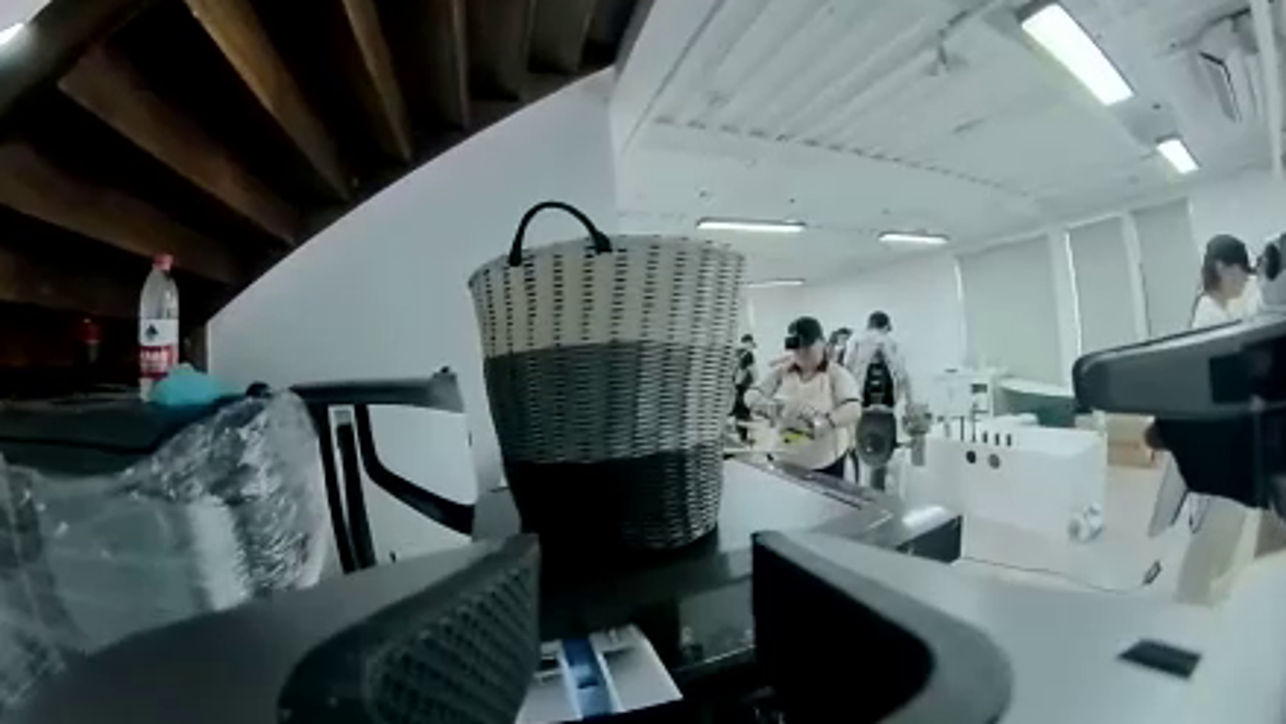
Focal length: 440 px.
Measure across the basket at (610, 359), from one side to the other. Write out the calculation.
Physical size ≈ 35.7 cm
Edge pixels: (484, 366), (729, 391)
Size in the image = √((729 - 484)² + (391 - 366)²) = 246 px
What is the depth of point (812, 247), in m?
5.285
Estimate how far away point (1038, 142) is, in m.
2.732
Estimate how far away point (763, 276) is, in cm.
569.0
